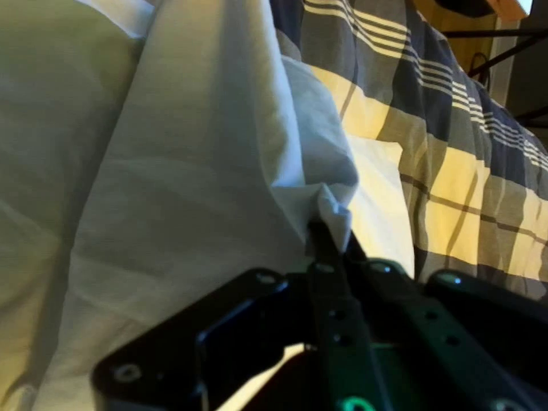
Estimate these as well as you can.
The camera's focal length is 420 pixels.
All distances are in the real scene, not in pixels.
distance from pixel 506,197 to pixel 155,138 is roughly 26.1 inches
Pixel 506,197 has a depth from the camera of 28.4 inches.
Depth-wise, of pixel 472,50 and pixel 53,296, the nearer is pixel 53,296.
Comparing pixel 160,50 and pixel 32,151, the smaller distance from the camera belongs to pixel 32,151.
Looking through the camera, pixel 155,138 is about 9.5 inches away.
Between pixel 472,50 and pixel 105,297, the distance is 71.4 inches.
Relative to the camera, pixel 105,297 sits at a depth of 8.8 inches.
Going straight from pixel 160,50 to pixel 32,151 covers 3.6 inches.
